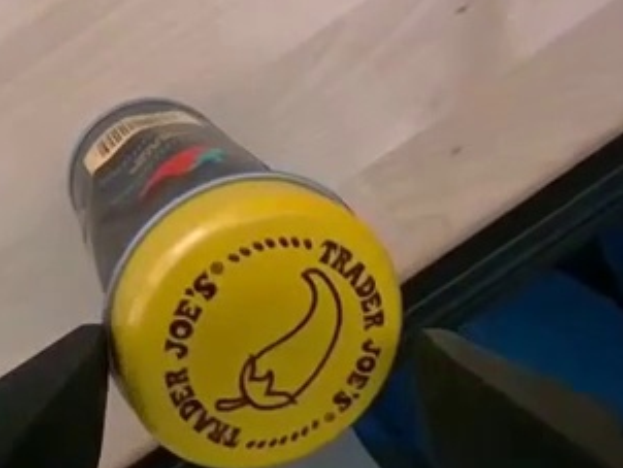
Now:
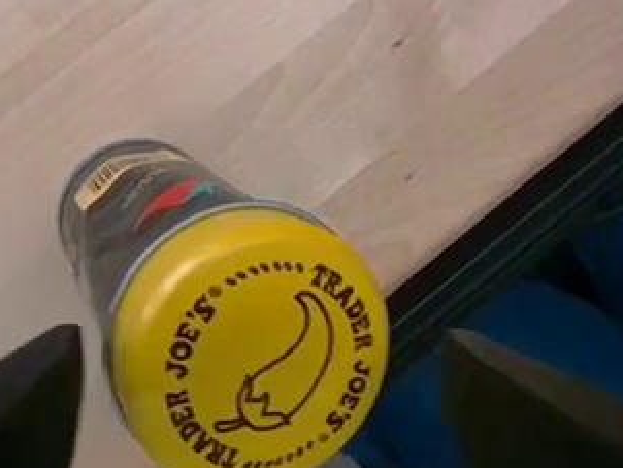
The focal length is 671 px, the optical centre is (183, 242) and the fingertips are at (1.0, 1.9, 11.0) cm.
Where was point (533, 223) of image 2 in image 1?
[579, 207]
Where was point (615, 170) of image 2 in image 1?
out of view
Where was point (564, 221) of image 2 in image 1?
[609, 209]
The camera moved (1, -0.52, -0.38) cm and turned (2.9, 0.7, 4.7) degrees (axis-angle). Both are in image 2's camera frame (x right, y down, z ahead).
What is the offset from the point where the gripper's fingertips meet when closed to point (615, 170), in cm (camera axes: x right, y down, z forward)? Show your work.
Same point in image 1: out of view, so can't triangulate
Depth ≈ 25.6 cm
Right of the camera ≈ 16.7 cm
Down from the camera ≈ -2.8 cm
From the fingertips = (right, down, depth) − fingertips = (16.7, -2.8, 25.6) − (1.0, 1.9, 11.0) = (15.7, -4.7, 14.6) cm
Would closing now pinch that exact spot? no
